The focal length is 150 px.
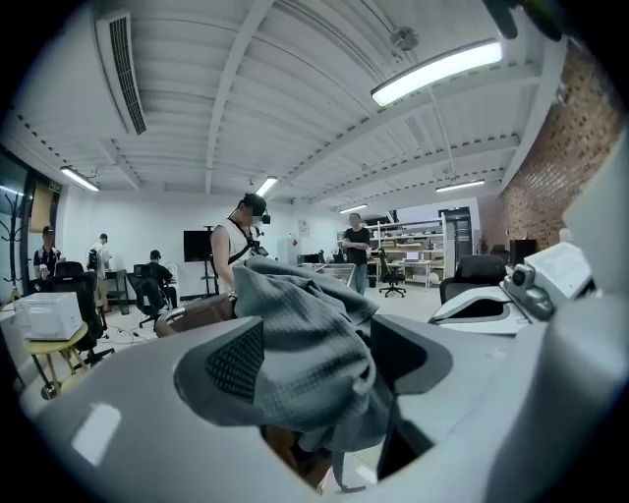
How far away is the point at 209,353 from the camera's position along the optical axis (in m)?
0.040

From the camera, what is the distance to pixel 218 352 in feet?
0.143

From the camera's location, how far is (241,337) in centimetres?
5.9

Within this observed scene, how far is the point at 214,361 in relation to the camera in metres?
0.041

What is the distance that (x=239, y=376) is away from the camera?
0.173 ft

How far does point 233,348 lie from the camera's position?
52 millimetres

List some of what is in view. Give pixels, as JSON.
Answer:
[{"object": "thin grey strap", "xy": [338, 470]}]
